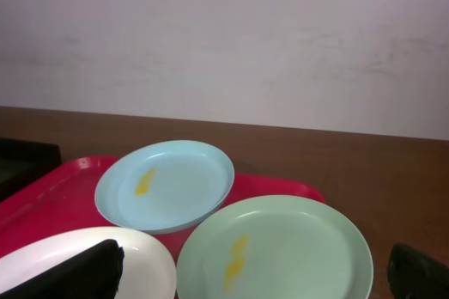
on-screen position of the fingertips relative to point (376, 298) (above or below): above
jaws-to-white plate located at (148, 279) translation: left: 10.5 cm, down: 15.7 cm, forward: 12.5 cm
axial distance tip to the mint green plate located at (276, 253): 15.5 cm
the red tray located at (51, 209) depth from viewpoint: 37.4 cm
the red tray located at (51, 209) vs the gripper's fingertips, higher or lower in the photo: higher
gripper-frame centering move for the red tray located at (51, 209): left: 27.6 cm, down: 15.3 cm
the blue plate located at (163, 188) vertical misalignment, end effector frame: down: 14.2 cm
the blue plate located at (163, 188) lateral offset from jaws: left: 13.1 cm
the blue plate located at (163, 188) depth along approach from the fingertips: 27.0 cm
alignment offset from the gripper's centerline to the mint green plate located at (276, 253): right: 2.3 cm, down: 15.1 cm
